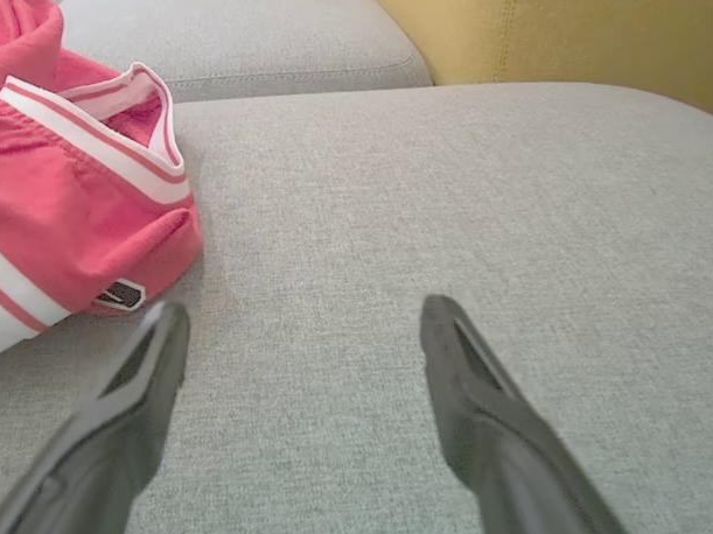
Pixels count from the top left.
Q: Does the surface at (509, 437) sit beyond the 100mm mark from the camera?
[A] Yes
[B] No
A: [B] No
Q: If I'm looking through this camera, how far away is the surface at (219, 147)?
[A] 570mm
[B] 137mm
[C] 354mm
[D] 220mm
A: [C] 354mm
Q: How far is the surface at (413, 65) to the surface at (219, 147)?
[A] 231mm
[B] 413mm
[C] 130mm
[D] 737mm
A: [B] 413mm
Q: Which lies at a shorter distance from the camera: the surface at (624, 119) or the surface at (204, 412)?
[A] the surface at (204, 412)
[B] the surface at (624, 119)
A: [A] the surface at (204, 412)
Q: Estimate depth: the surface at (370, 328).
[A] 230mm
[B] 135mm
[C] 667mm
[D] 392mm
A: [A] 230mm
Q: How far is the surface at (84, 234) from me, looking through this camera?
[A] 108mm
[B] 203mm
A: [B] 203mm
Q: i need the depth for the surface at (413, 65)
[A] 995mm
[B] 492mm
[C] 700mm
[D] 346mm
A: [C] 700mm
